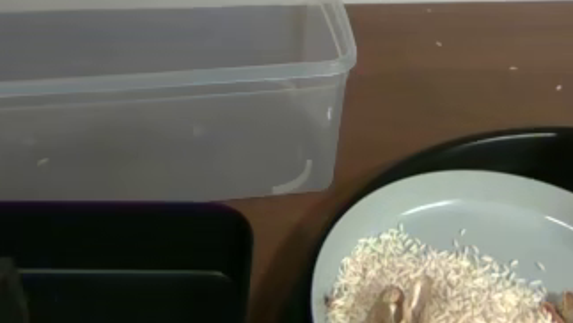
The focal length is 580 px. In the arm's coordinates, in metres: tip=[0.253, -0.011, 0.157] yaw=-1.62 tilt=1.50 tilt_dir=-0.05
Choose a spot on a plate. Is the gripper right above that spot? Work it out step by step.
Plate: at (533, 224)
Going straight down, the gripper lands: below the image
Gap right in the image: about 0.132 m
Gap up in the image: about 0.183 m
Image right, in the arm's axes = (cos(yaw), sin(yaw)) = (cos(-1.62), sin(-1.62)) = (-0.049, -0.999)
Image up, in the arm's axes = (-sin(yaw), cos(yaw)) = (0.999, -0.049)
Move = gap right * image right + gap up * image up = 0.132 * (-0.049, -0.999) + 0.183 * (0.999, -0.049) = (0.176, -0.141) m
Goal = tip + move = (0.253, -0.011) + (0.176, -0.141) = (0.429, -0.152) m
Distance to move = sqrt(0.176^2 + (-0.141)^2) = 0.226 m
Lined up (within 0.02 m)? 0.226 >= 0.02, so no
